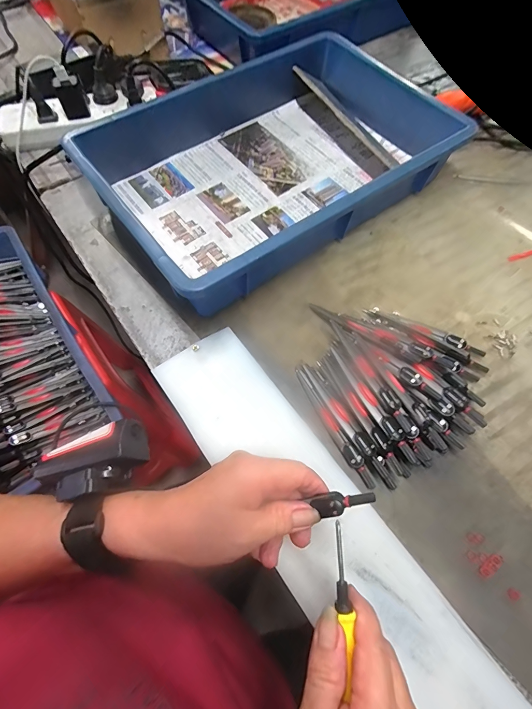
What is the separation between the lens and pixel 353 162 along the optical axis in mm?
494

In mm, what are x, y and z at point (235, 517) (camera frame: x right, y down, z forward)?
(-19, 99, 203)

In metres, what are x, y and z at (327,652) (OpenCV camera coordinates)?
(0.035, 0.170, 0.191)

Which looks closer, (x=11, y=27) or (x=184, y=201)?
(x=184, y=201)

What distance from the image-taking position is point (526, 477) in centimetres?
31.5

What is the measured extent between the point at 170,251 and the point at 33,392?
26.0 centimetres

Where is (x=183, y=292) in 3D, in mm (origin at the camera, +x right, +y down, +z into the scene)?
(-76, -57, 308)

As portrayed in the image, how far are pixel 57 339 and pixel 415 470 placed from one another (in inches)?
19.91

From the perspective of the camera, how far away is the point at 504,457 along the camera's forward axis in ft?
1.057

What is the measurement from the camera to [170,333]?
0.371 m

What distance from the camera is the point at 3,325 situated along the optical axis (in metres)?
0.485

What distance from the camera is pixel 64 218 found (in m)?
0.437

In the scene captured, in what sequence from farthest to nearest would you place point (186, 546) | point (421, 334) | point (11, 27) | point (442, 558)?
point (11, 27) → point (421, 334) → point (442, 558) → point (186, 546)

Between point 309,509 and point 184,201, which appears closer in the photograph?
point 309,509

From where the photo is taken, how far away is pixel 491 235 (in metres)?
0.440

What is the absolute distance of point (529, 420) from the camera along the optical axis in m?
0.339

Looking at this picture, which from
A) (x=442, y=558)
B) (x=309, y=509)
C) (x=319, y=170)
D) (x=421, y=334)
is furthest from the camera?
(x=319, y=170)

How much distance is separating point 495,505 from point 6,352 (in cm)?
60.6

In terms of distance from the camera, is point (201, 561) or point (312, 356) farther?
point (312, 356)

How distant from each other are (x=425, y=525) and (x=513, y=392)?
0.172m

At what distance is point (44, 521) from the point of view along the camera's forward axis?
0.216 m

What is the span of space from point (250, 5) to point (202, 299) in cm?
73.1

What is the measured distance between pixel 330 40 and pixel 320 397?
20.74 inches
